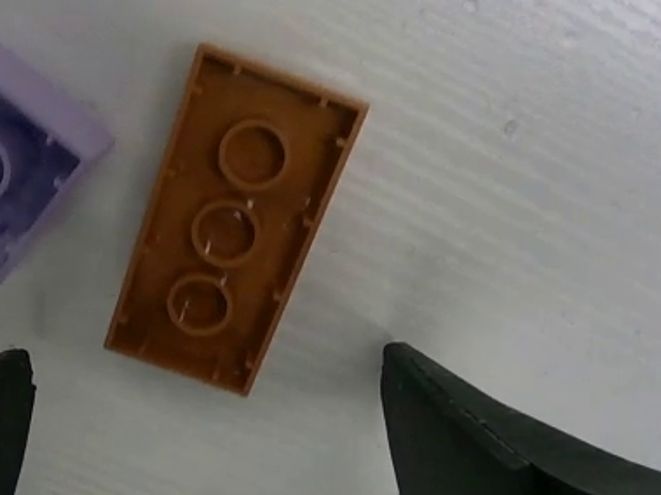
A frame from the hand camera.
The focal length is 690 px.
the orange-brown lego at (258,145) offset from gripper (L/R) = right 11 millimeters
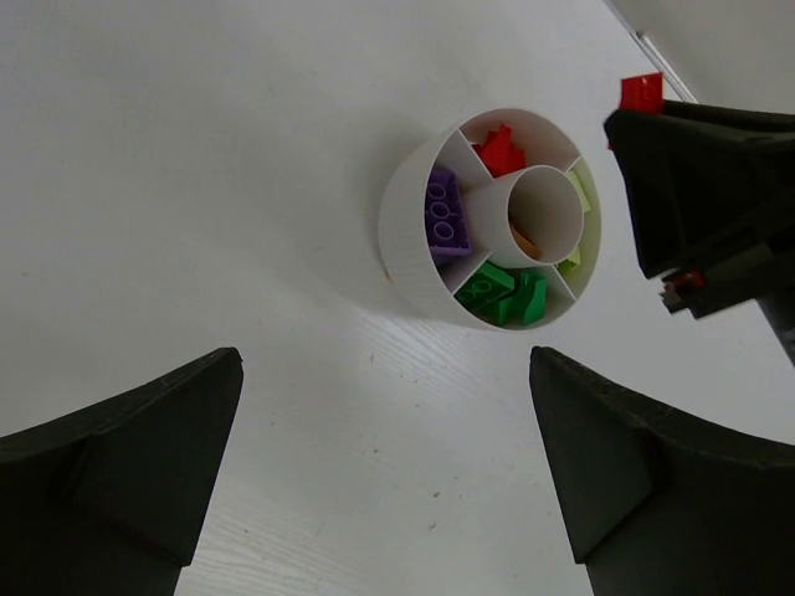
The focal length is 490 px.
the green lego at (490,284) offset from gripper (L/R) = right 66 millimeters
